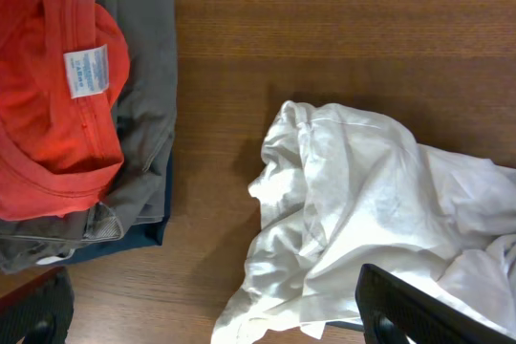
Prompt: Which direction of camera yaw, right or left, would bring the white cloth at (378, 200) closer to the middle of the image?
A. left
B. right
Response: B.

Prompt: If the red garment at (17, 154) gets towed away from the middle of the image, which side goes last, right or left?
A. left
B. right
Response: B.

